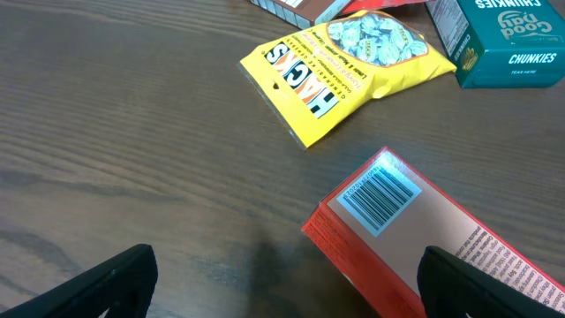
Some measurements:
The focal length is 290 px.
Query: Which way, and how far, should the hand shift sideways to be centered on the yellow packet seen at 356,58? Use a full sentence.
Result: The side-to-side move that centers the gripper on the yellow packet seen at 356,58 is 6.1 centimetres to the right.
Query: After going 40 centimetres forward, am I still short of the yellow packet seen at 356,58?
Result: nope
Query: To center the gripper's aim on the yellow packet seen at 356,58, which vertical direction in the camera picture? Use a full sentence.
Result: In the wrist camera frame, the gripper points at the yellow packet seen at 356,58 by going up.
